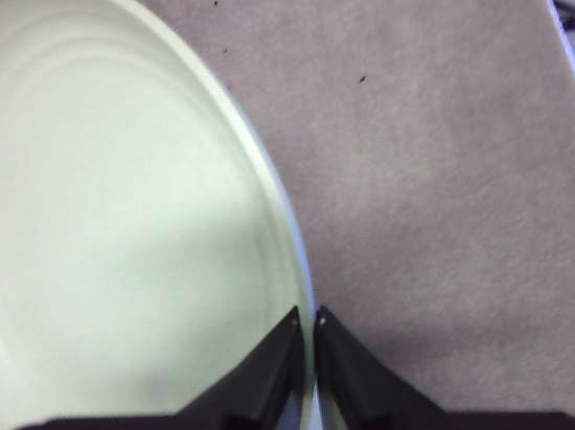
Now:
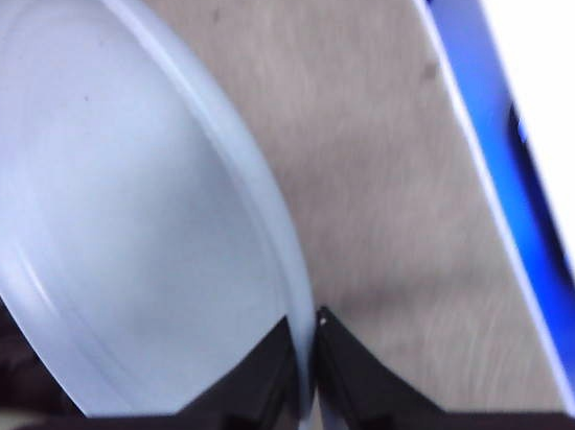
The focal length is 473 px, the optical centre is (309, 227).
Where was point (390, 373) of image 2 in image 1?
on the gripper
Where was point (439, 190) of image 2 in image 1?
out of view
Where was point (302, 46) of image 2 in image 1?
[451, 113]
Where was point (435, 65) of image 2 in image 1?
out of view
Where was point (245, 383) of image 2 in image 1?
on the gripper
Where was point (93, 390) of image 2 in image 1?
hidden
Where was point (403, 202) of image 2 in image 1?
[550, 276]
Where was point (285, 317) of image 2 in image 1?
on the gripper
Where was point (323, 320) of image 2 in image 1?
on the gripper
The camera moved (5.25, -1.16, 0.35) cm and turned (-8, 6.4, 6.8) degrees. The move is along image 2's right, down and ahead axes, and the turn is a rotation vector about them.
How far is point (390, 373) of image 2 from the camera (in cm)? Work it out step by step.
Same point in image 1: it moves with the camera, so can't triangulate
Depth ≈ 9.3 cm
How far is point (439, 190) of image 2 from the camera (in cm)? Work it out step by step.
Same point in image 1: out of view, so can't triangulate
Depth ≈ 28.4 cm
